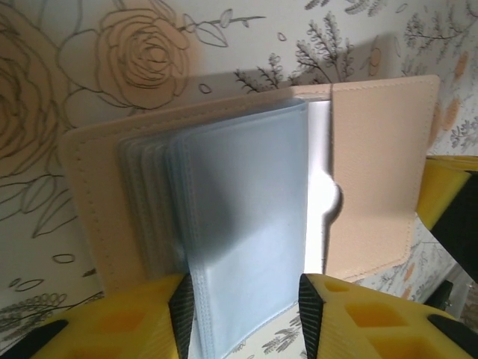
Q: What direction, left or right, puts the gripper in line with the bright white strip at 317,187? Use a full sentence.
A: In the photo, the bright white strip at 317,187 is found to the right of the gripper.
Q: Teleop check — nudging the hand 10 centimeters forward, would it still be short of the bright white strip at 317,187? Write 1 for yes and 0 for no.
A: 0
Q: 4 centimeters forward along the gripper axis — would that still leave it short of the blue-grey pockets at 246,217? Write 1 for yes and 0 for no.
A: 0
